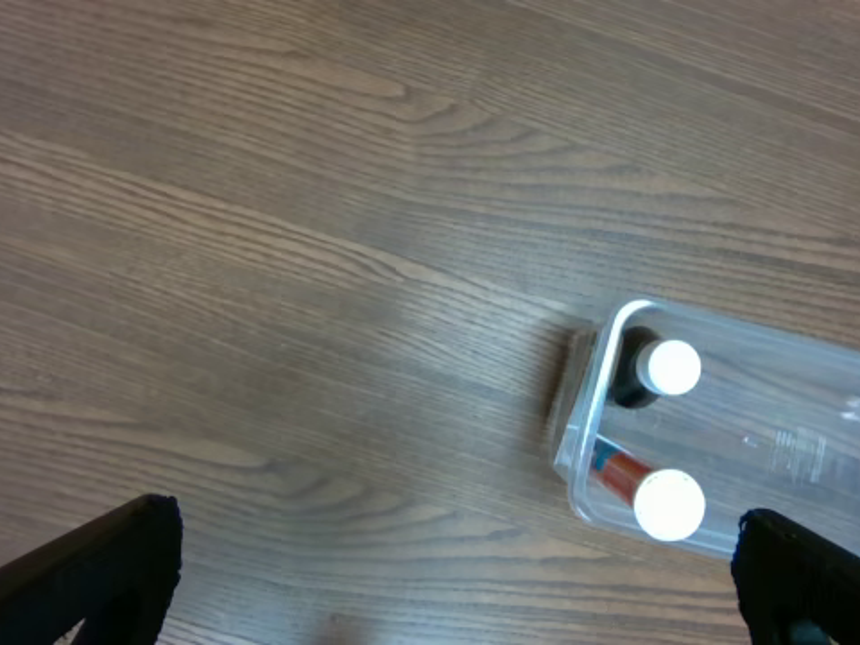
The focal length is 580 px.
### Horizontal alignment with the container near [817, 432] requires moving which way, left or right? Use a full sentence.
To bring the tool in line with the container near [817, 432], nudge it right.

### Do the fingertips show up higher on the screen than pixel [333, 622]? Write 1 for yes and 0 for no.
1.

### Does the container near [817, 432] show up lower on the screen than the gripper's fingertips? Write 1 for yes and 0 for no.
0.

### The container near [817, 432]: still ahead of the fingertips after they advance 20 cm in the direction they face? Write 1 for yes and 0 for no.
1

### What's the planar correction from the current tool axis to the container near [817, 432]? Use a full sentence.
Aligning the claw with the container near [817, 432] in the gripper frame takes 27.3 cm right and 19.5 cm down.

